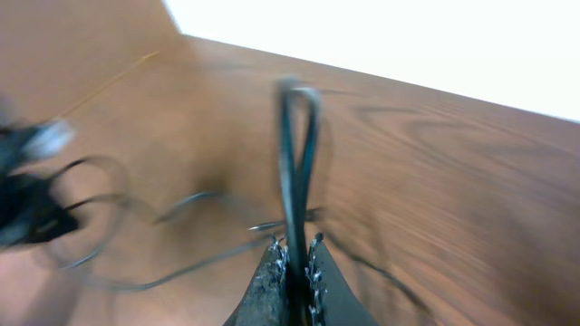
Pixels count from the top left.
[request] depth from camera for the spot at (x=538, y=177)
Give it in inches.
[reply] Maybe 14.5 inches.
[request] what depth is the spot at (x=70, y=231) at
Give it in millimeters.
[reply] Its depth is about 325 millimeters.
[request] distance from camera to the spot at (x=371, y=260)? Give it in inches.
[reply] It's about 14.1 inches away.
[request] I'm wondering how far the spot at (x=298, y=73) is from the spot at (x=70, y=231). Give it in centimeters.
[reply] 49.8 centimeters or so.
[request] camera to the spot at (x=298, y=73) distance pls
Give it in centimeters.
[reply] Around 64.7 centimeters.
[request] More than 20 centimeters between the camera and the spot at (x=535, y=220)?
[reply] Yes.
